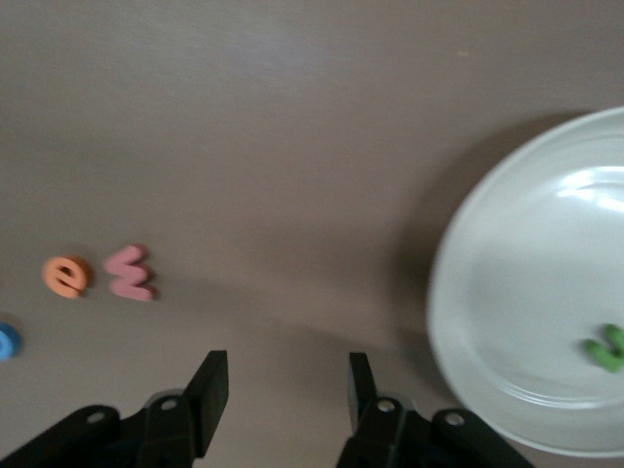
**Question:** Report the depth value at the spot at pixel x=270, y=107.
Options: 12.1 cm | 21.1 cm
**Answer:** 21.1 cm

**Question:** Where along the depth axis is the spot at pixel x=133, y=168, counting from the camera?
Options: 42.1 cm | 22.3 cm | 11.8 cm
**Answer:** 22.3 cm

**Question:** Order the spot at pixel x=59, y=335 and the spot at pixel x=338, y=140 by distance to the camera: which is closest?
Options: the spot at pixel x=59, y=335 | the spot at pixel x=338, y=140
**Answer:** the spot at pixel x=338, y=140

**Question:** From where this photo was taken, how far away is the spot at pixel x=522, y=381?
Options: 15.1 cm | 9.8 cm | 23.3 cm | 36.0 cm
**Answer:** 23.3 cm

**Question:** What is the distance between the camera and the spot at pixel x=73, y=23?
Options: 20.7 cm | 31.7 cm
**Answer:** 20.7 cm

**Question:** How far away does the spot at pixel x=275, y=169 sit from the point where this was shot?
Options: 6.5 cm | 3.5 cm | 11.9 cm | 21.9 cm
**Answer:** 21.9 cm

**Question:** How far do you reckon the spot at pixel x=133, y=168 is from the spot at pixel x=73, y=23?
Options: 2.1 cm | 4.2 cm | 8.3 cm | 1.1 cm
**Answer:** 8.3 cm

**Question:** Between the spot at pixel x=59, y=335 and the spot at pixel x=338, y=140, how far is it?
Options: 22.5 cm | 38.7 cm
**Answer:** 22.5 cm

